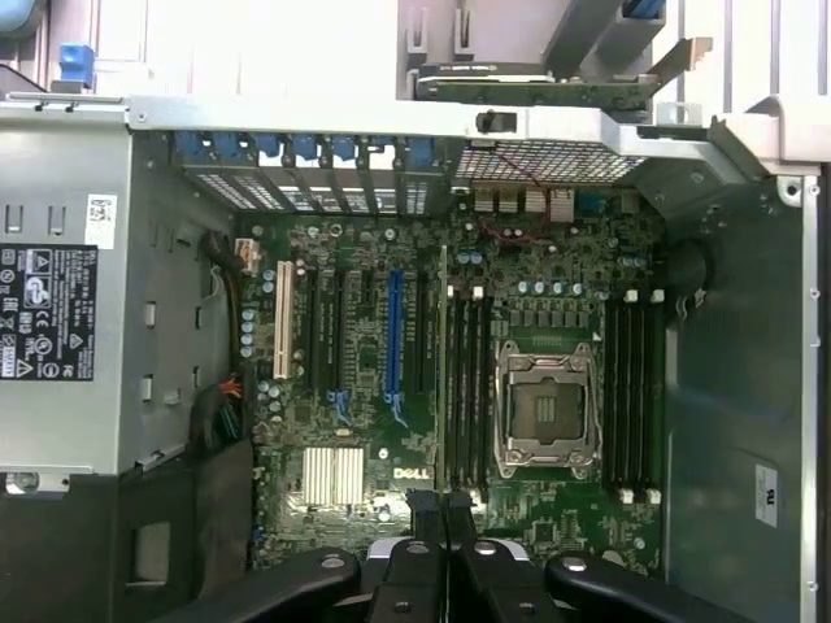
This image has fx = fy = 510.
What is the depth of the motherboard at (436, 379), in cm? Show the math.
Physical size ≈ 30.5 cm
Opposite edges: (256, 378), (661, 381)
Size in pixels = √((661 − 256)² + (381 − 378)²) = 405 px
Distance from the camera = focal length × physical size / size in pixels = 510 × 30.5 / 405 = 38.4 cm
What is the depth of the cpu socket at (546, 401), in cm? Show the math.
Physical size ≈ 8.3 cm
Opposite edges: (546, 354), (546, 466)
Size in pixels = 466 − 354 = 112 px
Distance from the camera = focal length × physical size / size in pixels = 510 × 8.3 / 112 = 37.8 cm
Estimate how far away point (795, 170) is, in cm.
24.5
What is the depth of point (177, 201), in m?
0.290
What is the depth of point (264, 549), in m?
0.374
